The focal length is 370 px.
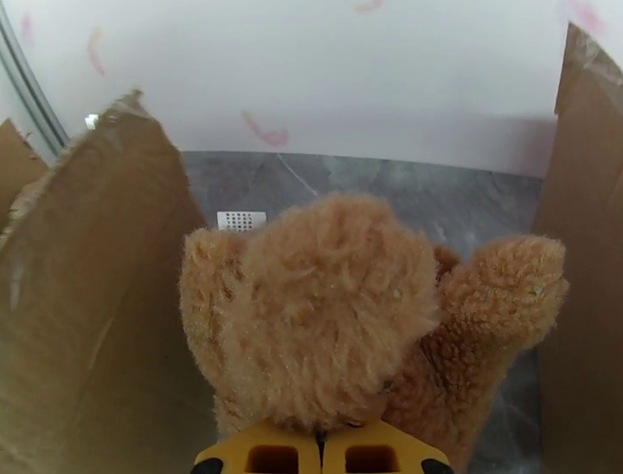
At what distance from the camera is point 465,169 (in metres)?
0.379

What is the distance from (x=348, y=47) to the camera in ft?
1.014

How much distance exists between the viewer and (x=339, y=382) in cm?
7.0

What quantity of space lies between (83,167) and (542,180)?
42.7 centimetres

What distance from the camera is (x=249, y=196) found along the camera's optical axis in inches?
15.84

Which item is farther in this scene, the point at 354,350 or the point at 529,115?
the point at 529,115

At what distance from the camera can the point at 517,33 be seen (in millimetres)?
244

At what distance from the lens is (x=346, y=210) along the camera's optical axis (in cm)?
7.7

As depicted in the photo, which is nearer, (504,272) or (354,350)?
(354,350)

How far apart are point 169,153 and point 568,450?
285mm

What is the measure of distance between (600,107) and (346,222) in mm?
148

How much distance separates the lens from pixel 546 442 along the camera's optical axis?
7.42 inches

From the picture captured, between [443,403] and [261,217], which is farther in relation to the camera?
[261,217]

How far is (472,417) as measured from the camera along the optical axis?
10.0 centimetres

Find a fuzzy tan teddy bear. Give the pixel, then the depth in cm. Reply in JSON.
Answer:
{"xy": [337, 307], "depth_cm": 7.2}

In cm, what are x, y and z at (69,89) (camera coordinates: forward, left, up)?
(42.1, 37.0, 22.1)

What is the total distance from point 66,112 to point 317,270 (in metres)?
0.601

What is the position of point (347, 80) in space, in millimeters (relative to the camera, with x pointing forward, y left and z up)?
(338, -35, 155)
